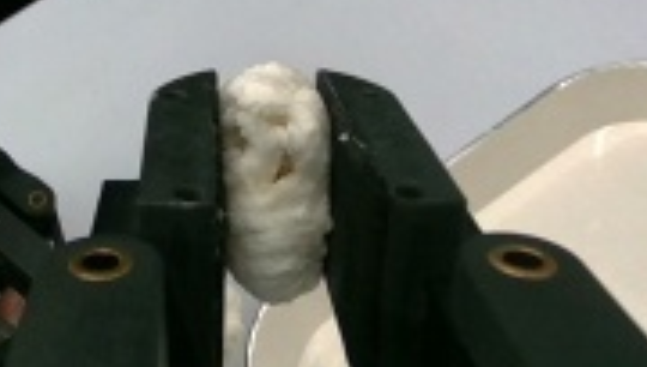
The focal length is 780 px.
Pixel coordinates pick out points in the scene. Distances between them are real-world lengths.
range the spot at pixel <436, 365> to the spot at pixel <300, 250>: 0.019 m.
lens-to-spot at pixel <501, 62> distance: 0.288 m.
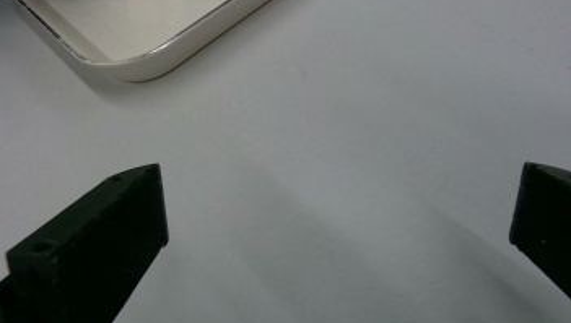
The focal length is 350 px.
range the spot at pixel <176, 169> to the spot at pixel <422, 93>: 0.105 m.
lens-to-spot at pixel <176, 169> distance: 0.143 m.
